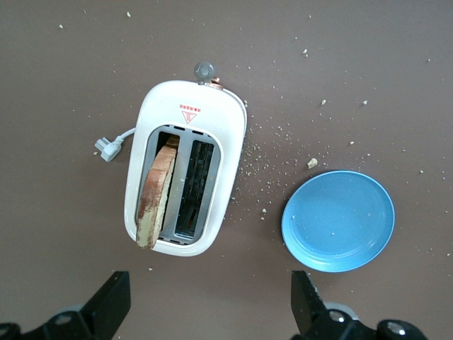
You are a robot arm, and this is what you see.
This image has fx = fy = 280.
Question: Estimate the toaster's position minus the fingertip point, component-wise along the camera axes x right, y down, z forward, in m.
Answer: (-0.032, -0.114, 0.148)

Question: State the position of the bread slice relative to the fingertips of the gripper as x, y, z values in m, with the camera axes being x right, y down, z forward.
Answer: (-0.060, -0.048, 0.102)

